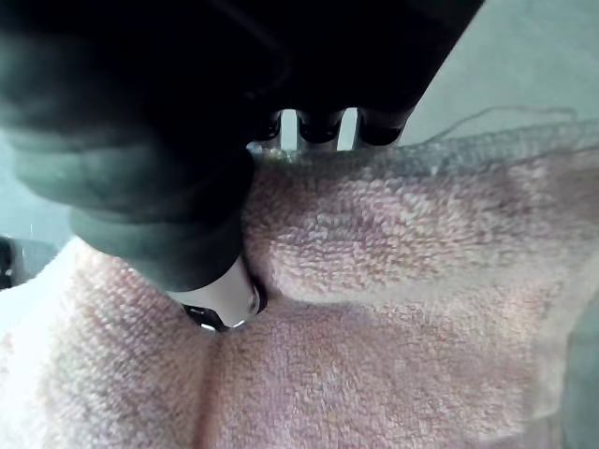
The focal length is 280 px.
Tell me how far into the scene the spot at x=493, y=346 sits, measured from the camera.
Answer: 0.154 metres
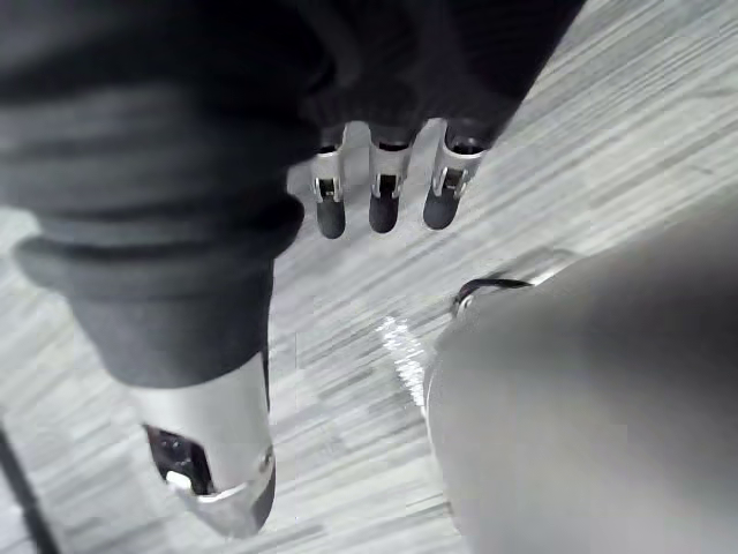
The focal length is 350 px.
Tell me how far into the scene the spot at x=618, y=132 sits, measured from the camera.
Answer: 0.533 metres
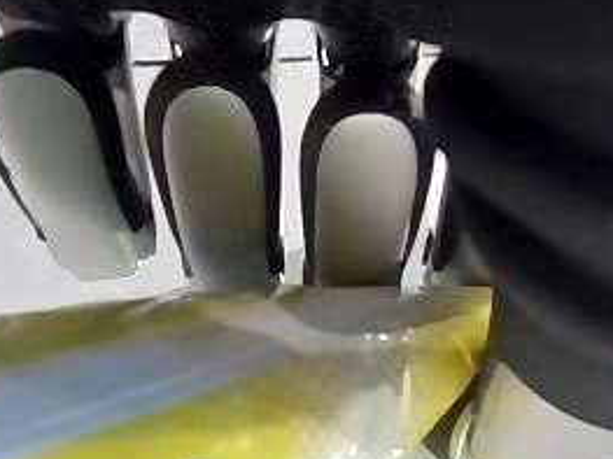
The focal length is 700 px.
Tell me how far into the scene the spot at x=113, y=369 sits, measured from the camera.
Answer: 0.075 metres
